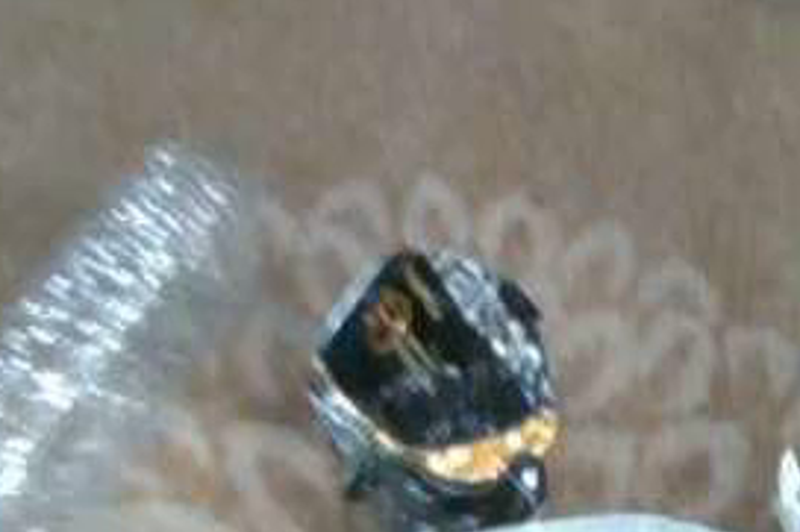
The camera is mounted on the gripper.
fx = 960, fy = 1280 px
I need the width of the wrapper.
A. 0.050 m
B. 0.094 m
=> B.
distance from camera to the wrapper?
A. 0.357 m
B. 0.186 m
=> A.
